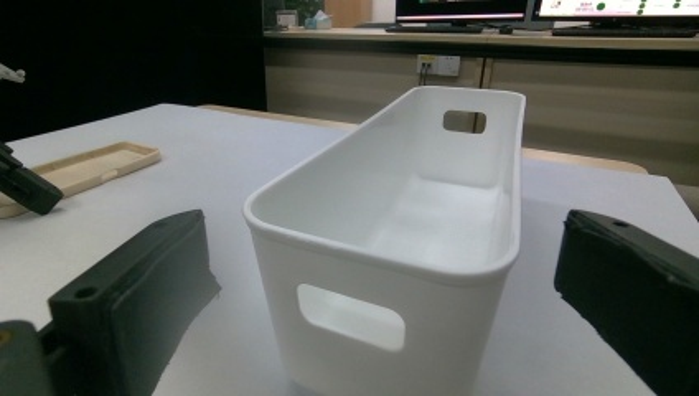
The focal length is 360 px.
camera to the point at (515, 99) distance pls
0.308 m

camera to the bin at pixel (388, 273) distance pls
0.109 m

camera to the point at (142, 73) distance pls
1.486 m

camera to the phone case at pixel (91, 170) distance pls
0.413 m

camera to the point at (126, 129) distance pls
0.557 m

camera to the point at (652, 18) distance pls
1.353 m

